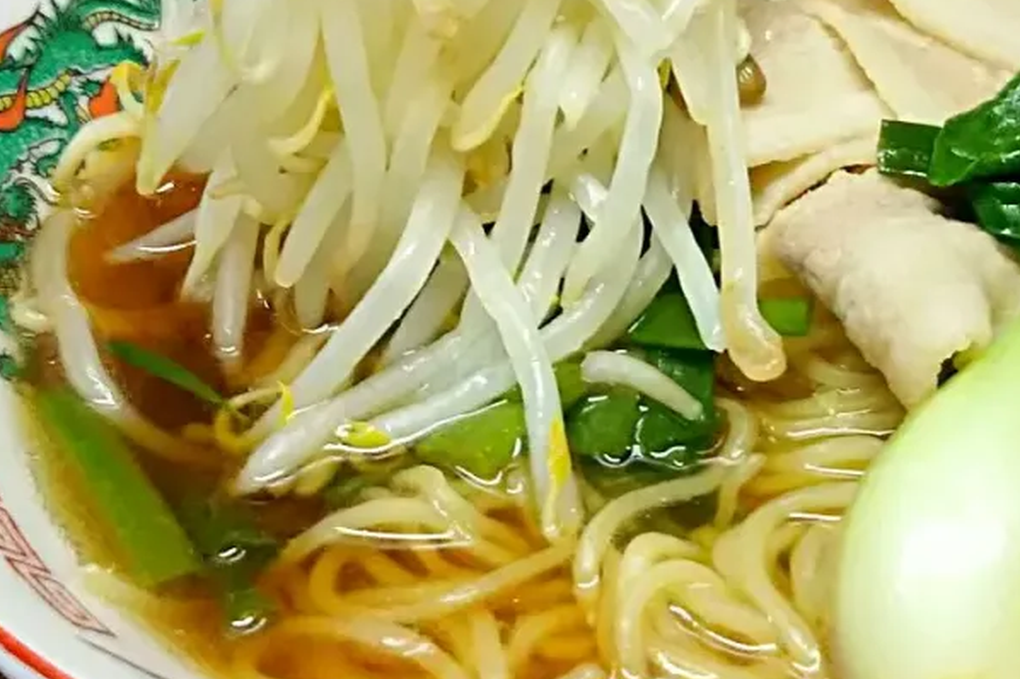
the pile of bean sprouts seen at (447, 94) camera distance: 33.3 cm.
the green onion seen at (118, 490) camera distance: 32.4 cm.
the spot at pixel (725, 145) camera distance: 33.7 cm.
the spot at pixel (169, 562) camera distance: 31.9 cm.
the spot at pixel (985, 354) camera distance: 31.4 cm.
